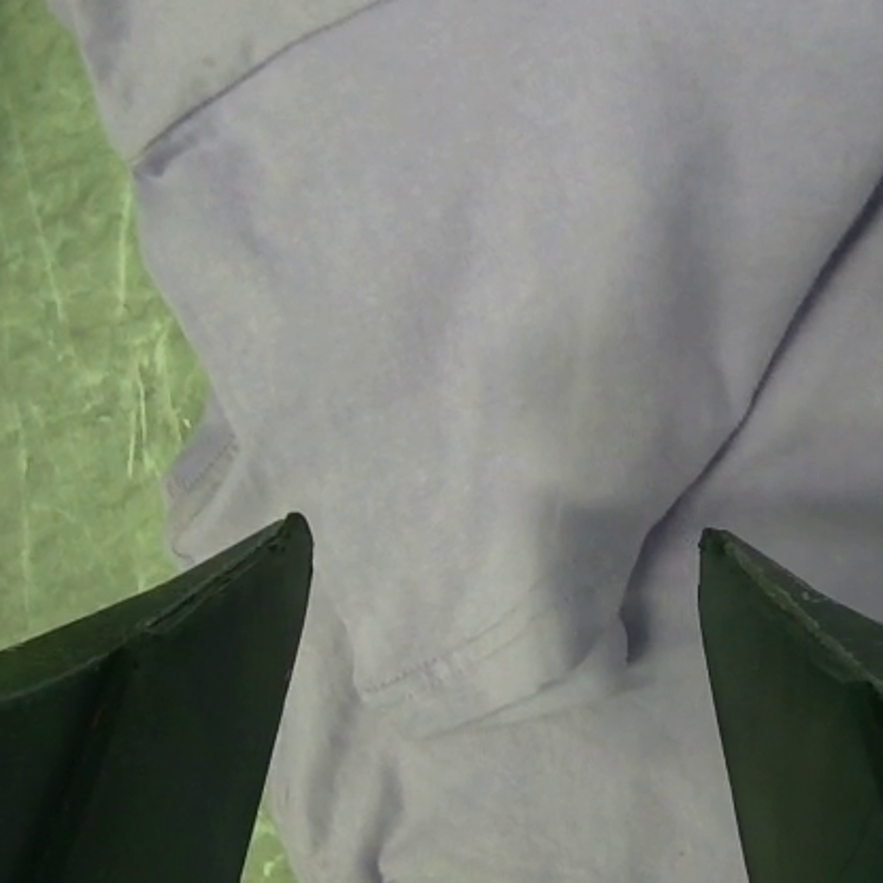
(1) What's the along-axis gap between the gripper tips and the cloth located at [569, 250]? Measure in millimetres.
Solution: 60 mm
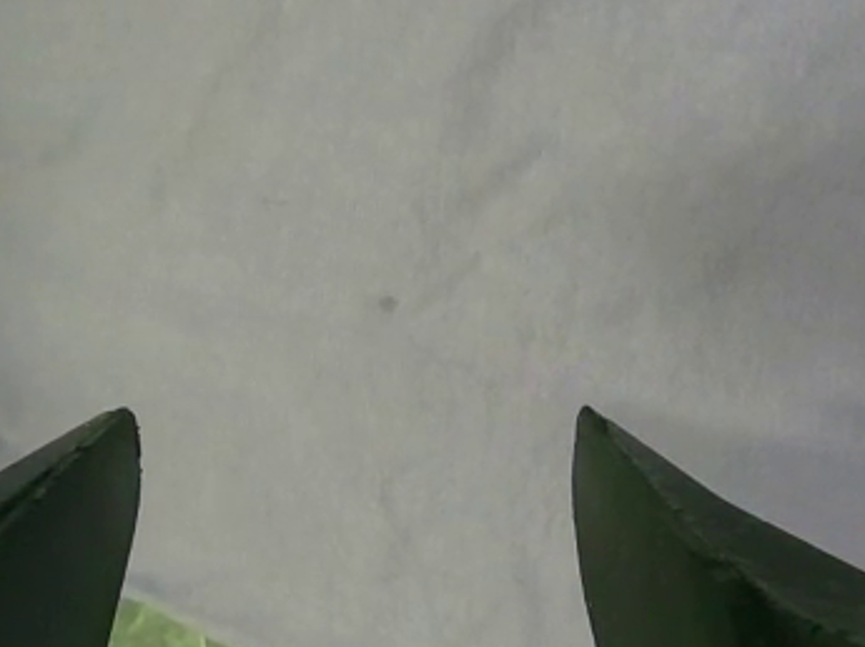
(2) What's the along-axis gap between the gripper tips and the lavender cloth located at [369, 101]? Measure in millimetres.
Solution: 107 mm
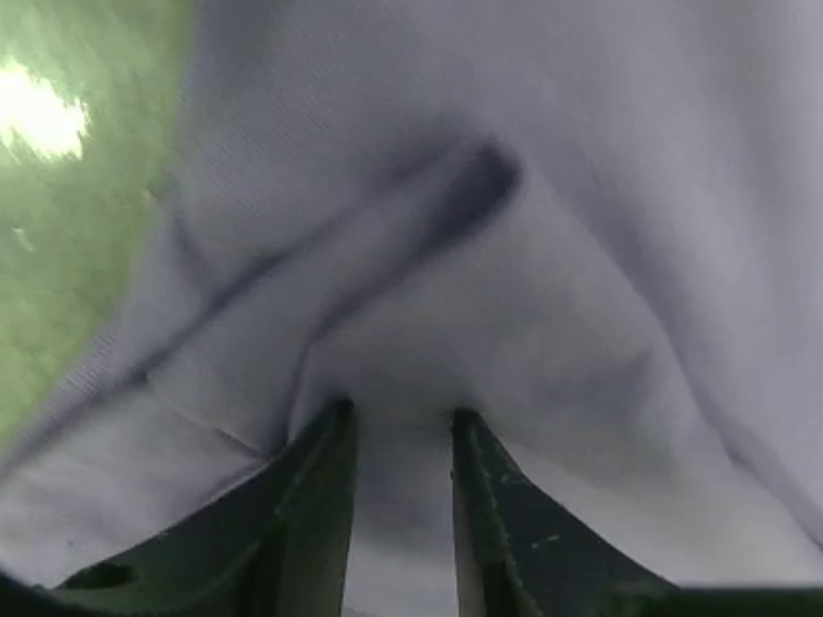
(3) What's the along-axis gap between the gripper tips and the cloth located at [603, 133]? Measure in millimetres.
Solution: 29 mm
